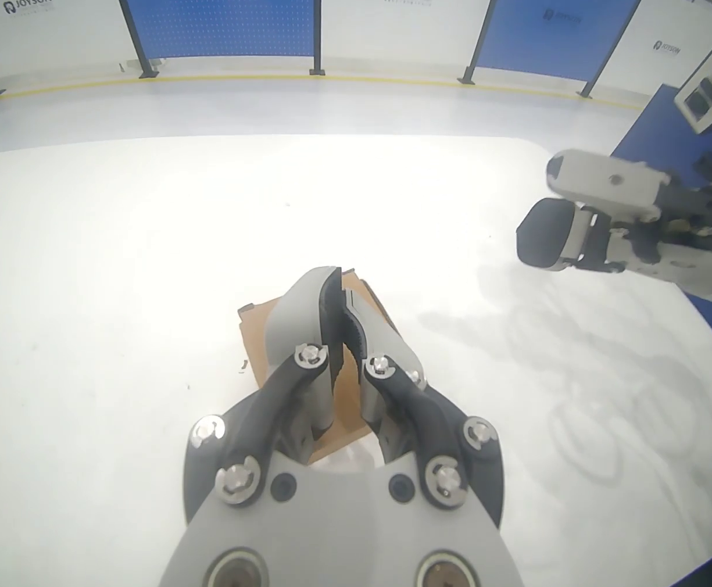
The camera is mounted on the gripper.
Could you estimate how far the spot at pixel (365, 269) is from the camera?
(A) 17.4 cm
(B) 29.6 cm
B
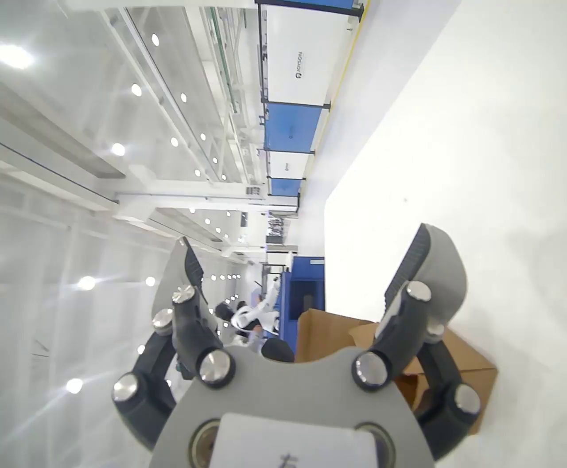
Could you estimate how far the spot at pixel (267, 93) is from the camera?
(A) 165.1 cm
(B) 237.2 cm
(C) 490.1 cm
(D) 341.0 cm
D
